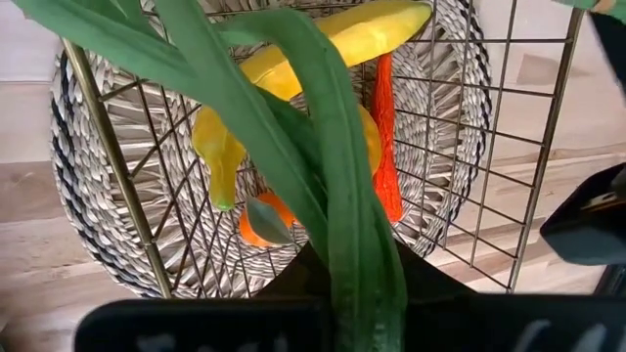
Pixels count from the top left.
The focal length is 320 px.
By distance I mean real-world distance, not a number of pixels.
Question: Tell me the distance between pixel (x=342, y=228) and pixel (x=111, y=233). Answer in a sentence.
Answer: The 3D distance between pixel (x=342, y=228) and pixel (x=111, y=233) comes to 24.4 centimetres.

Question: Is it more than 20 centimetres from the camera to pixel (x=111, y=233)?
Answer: Yes

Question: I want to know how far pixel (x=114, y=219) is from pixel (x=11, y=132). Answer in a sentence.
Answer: Pixel (x=11, y=132) lies at a distance from pixel (x=114, y=219) of about 8.3 centimetres.

